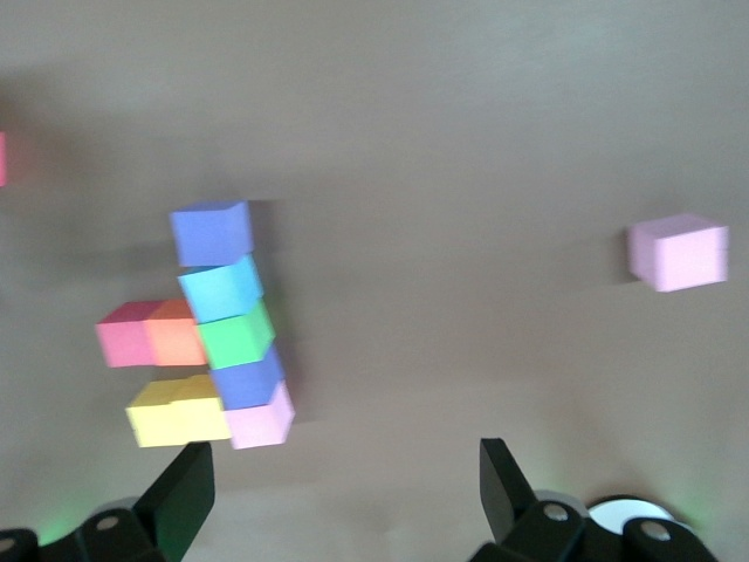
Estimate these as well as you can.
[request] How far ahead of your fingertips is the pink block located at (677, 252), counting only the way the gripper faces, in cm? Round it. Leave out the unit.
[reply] 30
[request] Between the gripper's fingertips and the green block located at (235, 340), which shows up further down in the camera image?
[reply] the gripper's fingertips
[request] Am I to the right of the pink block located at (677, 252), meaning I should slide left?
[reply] no
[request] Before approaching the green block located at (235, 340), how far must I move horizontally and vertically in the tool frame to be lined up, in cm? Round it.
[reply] 15 left; 5 down
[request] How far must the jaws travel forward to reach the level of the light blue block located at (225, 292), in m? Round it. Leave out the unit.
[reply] 0.34
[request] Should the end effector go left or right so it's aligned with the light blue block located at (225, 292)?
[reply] left
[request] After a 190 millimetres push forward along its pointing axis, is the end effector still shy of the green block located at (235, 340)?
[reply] yes
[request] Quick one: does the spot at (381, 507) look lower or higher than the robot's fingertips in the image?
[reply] lower
